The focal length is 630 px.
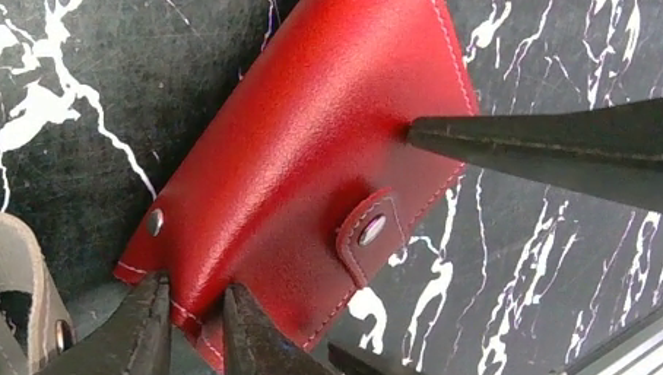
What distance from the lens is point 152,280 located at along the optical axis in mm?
132

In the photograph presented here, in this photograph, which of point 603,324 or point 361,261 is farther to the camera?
point 603,324

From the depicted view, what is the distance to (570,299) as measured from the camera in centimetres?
37.7

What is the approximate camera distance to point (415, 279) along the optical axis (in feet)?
0.841

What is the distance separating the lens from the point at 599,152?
0.428ft

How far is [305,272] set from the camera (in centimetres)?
15.9

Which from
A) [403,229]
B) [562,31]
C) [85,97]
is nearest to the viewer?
[85,97]

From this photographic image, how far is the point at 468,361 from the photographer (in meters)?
0.314

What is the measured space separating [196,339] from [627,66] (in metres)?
0.267

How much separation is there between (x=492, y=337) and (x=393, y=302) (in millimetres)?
97

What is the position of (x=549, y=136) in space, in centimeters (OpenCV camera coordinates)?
(4.3, -1.0, 13.8)

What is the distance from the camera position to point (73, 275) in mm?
145

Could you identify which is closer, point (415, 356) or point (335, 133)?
point (335, 133)

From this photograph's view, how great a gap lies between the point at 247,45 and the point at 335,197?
45 millimetres

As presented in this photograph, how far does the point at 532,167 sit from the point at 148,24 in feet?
0.302

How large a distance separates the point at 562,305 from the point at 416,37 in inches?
10.14

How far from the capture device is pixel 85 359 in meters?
0.088

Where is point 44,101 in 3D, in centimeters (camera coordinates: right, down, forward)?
(-6.1, -1.9, 12.7)

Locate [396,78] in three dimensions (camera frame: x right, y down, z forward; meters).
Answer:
(0.015, -0.026, 0.161)

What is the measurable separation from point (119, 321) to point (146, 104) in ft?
0.196

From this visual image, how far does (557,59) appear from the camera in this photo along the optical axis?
0.915ft

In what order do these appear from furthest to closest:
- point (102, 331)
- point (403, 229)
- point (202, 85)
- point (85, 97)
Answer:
point (403, 229)
point (202, 85)
point (85, 97)
point (102, 331)

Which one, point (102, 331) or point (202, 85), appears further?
point (202, 85)
